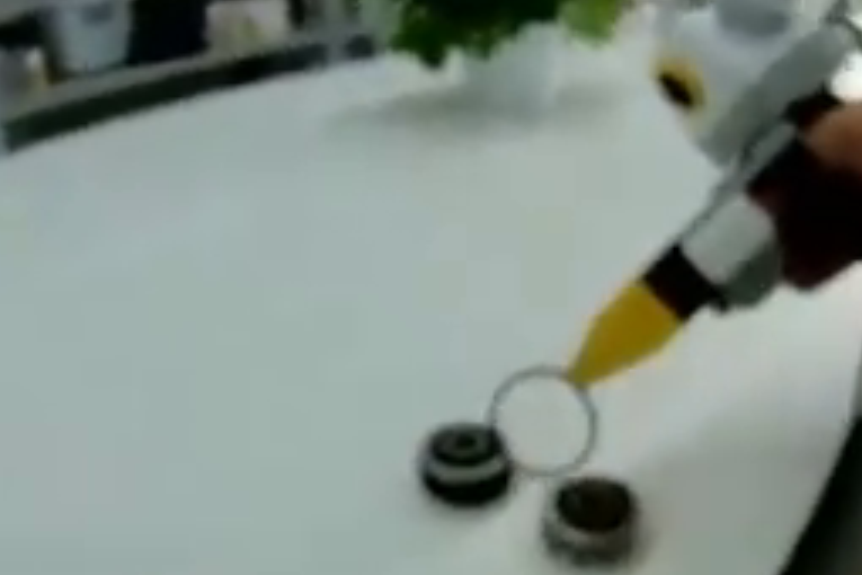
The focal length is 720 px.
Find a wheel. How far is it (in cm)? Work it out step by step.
Pixel: (468, 461)
Opposite edges: (420, 465), (515, 465)
Size in pixels = 515 - 420 = 95 px
Actual size ≈ 4.2 cm
Distance = focal length * actual size / size in pixels = 720 * 4.2 / 95 = 31.8 cm
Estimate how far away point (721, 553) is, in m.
0.28
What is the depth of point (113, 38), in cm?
211.1
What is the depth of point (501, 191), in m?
0.69
